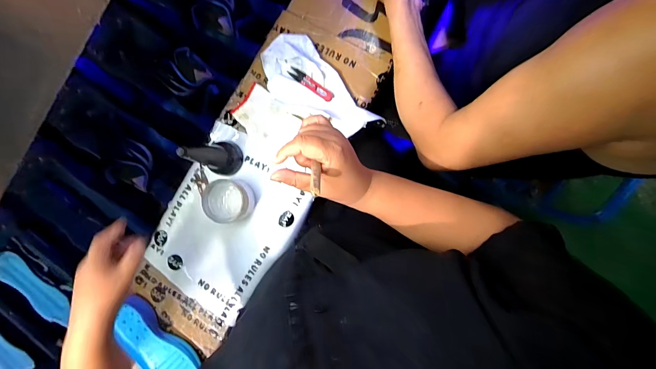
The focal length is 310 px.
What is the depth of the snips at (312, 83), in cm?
60.0
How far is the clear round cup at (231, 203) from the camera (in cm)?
59.5
